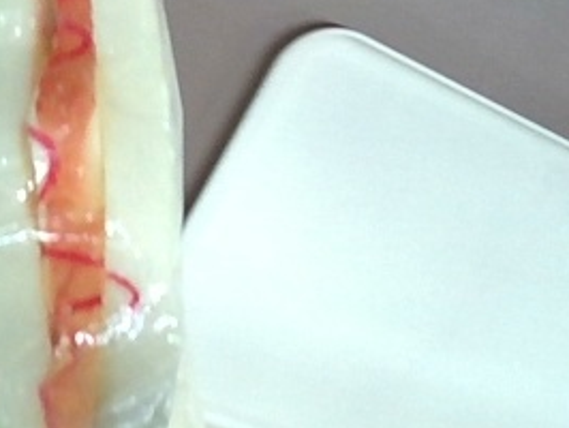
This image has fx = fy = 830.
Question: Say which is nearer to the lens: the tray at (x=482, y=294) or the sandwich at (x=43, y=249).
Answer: The sandwich.

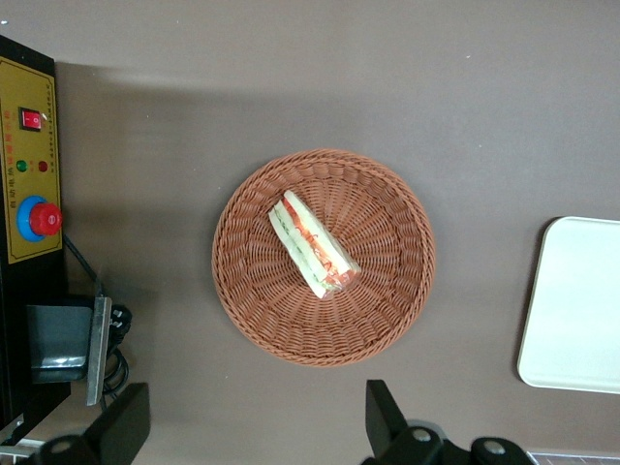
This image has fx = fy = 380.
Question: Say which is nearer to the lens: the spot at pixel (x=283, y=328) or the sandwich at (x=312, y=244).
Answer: The sandwich at (x=312, y=244).

